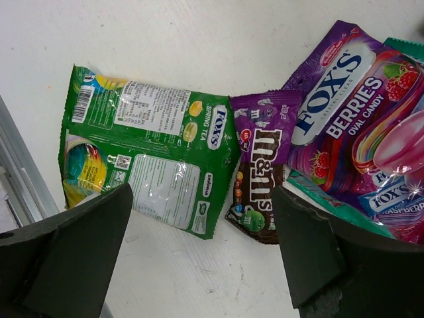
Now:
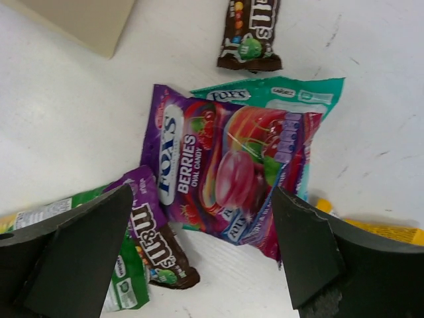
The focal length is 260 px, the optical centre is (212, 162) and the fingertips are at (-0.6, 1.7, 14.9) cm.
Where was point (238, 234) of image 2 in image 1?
[386, 204]
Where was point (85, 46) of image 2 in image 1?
out of view
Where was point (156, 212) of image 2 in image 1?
[283, 146]
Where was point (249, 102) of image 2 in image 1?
out of view
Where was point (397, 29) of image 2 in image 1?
out of view
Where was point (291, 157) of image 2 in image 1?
out of view
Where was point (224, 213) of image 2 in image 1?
[376, 176]
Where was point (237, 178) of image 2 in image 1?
[418, 143]
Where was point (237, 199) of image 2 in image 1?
[405, 165]
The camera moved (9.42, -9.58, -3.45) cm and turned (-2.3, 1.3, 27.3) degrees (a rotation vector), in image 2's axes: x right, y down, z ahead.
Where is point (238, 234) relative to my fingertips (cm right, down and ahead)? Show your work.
Match in image 1: (386, 204)
Lens distortion: small
With the camera's turn undone = (386, 204) rotated by (2.3, -1.3, -27.3) degrees = (375, 111)
Shift in x = 375 - 238 = 137 px
Pixels from centre = 375 - 212 = 163 px
Depth = (focal length * move right - pixels from centre * move ahead) / shift = (260 * 9.42 - 163 * (-3.45)) / 137 = (2449.2 - (-562.35)) / 137 = 3011.55 / 137 = 22.0 cm
Right of the camera = (x - centre x) * depth / focal length = (238 - 212) * 22.0 / 260 = 2.2 cm
Down from the camera = (y - centre y) * depth / focal length = (234 - 162) * 22.0 / 260 = 6.1 cm
Offset = (right, down, depth) - fingertips = (2.2, 6.1, 22.0) - (-0.6, 1.7, 14.9) = (2.8, 4.4, 7.1) cm
Would closing now pinch that exact spot? no
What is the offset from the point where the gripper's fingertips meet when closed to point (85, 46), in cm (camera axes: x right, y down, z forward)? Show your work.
Match in image 1: out of view, so can't triangulate
Depth by eye ≈ 22.9 cm
Right of the camera ≈ -11.3 cm
Down from the camera ≈ -10.4 cm
Offset = (right, down, depth) - fingertips = (-11.3, -10.4, 22.9) - (-0.6, 1.7, 14.9) = (-10.7, -12.1, 8.0) cm
Would closing now pinch that exact spot? no
